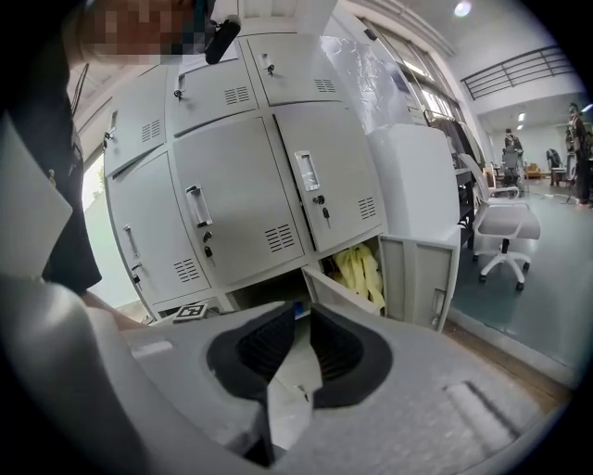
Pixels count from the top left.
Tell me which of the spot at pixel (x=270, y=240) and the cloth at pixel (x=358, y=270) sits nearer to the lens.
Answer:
The spot at pixel (x=270, y=240), I think.
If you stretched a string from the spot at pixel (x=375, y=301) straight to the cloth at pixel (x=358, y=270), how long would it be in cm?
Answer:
Straight line: 15.3 centimetres.
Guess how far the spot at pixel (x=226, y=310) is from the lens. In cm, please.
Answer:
Roughly 37.4 centimetres from the viewpoint.
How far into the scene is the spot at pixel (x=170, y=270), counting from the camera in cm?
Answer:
Maybe 32.2 centimetres.
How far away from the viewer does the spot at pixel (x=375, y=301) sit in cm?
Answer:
The spot at pixel (x=375, y=301) sits about 50.4 centimetres away.
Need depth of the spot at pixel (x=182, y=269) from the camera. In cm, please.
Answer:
Approximately 33.1 centimetres.
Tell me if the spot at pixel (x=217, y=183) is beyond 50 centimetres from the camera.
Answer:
No.
